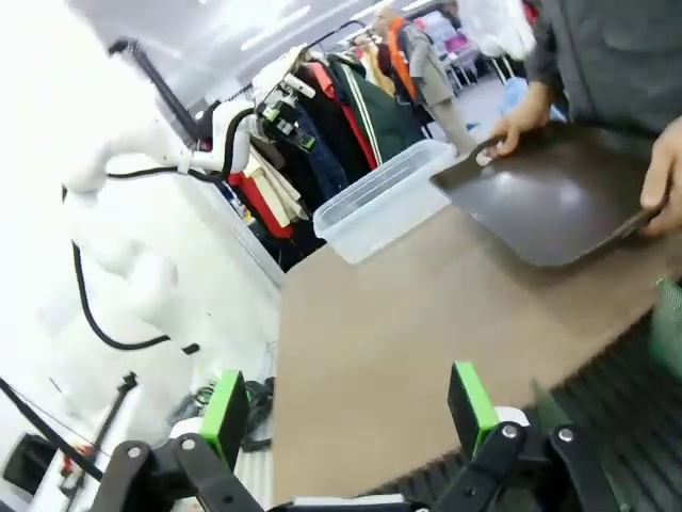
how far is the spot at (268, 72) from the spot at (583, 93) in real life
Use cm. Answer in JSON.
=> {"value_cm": 170.8}
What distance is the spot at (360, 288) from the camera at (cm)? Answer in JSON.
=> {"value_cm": 70.2}
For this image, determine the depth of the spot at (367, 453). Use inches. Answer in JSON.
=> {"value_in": 14.9}
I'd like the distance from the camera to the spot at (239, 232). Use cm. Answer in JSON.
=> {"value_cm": 215.0}
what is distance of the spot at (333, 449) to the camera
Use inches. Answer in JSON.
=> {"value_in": 16.2}
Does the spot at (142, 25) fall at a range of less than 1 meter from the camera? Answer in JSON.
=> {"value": false}
